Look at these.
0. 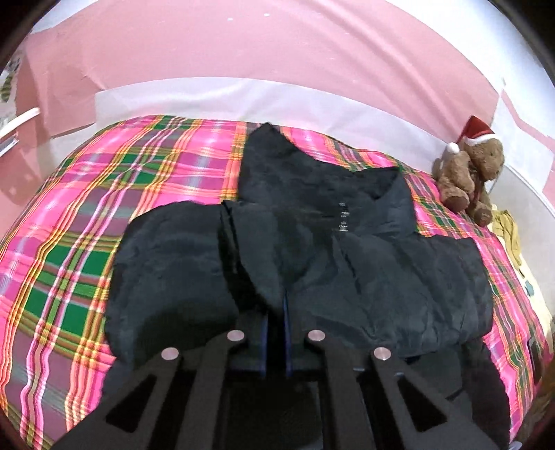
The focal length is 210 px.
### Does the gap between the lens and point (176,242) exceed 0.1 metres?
yes

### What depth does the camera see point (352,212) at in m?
0.276

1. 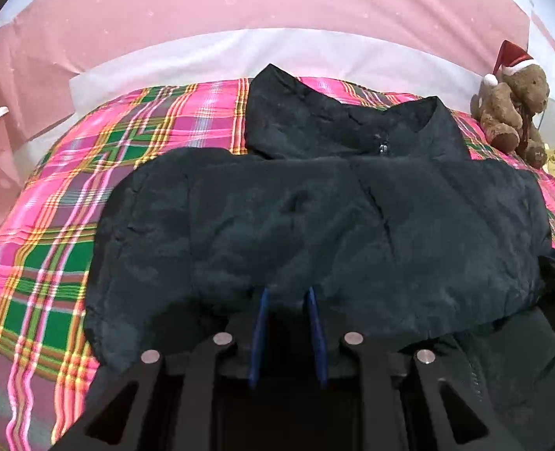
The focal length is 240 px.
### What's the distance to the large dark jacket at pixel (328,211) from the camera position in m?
0.124

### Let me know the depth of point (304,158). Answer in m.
0.214

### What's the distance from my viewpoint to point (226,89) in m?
0.480

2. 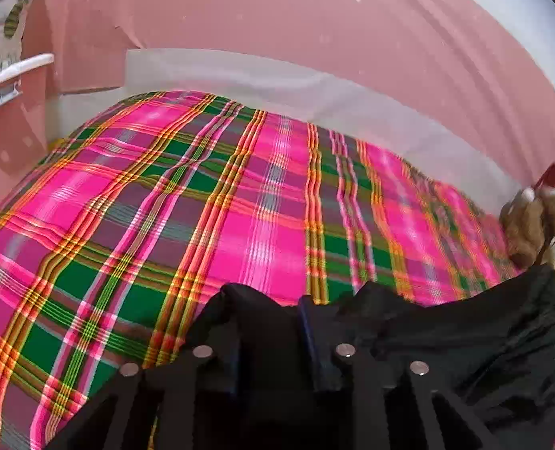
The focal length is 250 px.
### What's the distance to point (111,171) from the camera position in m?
0.282

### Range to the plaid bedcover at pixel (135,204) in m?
0.255

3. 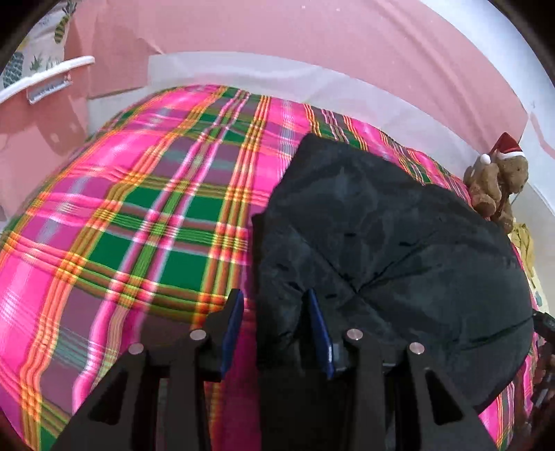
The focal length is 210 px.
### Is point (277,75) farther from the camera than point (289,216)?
yes

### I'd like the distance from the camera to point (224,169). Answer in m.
0.272

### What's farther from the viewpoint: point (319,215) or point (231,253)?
point (231,253)

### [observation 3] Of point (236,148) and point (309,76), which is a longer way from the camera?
point (309,76)

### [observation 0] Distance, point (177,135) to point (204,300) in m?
0.470

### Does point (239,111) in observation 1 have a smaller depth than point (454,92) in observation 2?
yes

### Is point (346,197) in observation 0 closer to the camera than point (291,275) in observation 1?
no

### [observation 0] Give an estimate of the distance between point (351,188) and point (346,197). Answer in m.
0.032

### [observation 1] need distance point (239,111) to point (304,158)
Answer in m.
0.250

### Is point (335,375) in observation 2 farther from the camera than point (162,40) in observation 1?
no

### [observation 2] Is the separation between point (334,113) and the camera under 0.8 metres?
yes

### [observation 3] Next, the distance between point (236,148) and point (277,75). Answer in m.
0.440

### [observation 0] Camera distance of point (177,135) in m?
0.448

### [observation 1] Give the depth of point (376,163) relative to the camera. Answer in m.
0.143

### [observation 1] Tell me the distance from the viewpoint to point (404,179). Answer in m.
0.135

